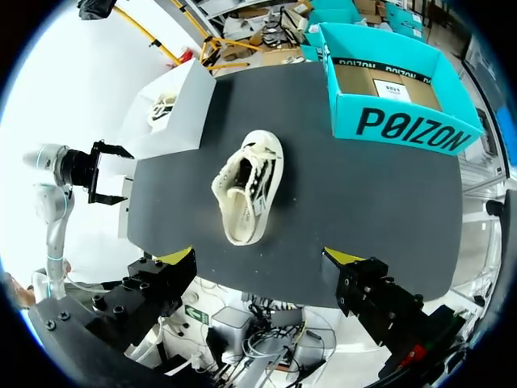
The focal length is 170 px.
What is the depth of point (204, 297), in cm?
123.3
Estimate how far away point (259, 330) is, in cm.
84.8
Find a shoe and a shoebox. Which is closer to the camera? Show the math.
Shoe: at (245, 186), depth ~ 32.7 cm
Shoebox: at (189, 81), depth ~ 40.1 cm
Depths: 32.7 < 40.1
Closer: shoe
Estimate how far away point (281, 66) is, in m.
0.45
